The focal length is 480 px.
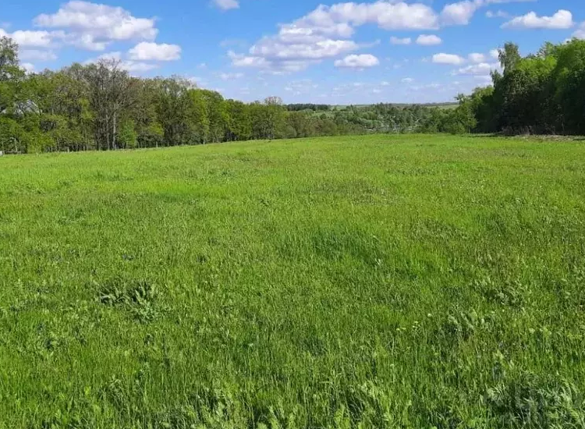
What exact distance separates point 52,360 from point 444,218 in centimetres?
734

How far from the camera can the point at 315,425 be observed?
329 centimetres

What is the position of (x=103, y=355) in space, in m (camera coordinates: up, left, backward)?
(-1.26, 1.70, -4.41)

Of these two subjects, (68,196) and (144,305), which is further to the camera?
(68,196)

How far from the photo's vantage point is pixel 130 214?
440 inches

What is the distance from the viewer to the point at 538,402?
10.6 feet

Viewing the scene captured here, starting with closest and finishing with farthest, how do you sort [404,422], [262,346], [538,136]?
[404,422], [262,346], [538,136]

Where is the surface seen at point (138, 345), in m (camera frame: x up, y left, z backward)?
(-1.23, 1.45, -4.59)

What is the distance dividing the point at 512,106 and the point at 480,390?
3000 inches

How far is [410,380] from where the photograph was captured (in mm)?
3754

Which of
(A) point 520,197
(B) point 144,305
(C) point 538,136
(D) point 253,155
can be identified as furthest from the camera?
(C) point 538,136

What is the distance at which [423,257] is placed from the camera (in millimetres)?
6868

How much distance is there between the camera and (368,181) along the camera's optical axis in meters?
16.0

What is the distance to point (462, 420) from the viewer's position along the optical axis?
3.14 m

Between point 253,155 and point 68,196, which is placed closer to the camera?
point 68,196

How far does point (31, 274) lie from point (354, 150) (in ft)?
102

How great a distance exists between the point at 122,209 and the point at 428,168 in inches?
498

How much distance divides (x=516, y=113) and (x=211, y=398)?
253ft

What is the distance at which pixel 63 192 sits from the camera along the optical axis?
15.5m

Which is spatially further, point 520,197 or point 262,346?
point 520,197

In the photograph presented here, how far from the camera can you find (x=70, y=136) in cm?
7302

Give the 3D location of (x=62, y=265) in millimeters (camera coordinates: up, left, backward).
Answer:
(-764, 3473, -7310)

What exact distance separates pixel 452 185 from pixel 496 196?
7.92 feet
